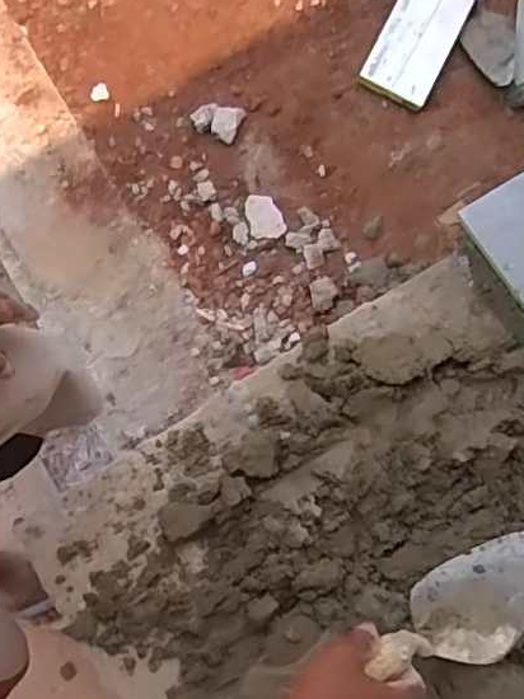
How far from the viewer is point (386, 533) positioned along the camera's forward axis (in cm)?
74.1

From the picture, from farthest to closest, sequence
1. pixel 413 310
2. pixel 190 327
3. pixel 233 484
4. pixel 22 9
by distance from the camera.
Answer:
pixel 22 9, pixel 190 327, pixel 413 310, pixel 233 484

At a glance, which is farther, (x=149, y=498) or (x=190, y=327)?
(x=190, y=327)

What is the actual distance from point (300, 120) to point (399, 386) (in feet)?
2.253

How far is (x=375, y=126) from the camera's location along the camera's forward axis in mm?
1273

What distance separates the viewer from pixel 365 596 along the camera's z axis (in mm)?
718

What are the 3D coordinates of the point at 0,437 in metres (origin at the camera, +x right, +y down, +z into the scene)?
(-0.248, 0.084, 0.661)

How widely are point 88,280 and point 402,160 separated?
58.1 centimetres

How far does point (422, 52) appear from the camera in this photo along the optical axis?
127.9cm

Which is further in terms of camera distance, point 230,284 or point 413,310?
point 230,284

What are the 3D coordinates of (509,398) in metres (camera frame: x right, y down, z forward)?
(0.264, 0.053, 0.779)

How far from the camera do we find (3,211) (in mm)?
1174

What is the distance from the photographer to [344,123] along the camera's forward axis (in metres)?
1.273

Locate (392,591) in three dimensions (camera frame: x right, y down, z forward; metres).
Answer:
(0.131, 0.246, 0.725)

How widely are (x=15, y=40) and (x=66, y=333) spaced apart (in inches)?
21.31

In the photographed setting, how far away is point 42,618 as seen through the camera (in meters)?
1.202

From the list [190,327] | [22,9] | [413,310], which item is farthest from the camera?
[22,9]

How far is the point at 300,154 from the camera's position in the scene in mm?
1255

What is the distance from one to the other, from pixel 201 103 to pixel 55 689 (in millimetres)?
1069

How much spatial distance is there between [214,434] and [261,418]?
5.4cm

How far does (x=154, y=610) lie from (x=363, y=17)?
1091 mm

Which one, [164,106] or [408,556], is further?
[164,106]

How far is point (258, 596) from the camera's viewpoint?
711mm
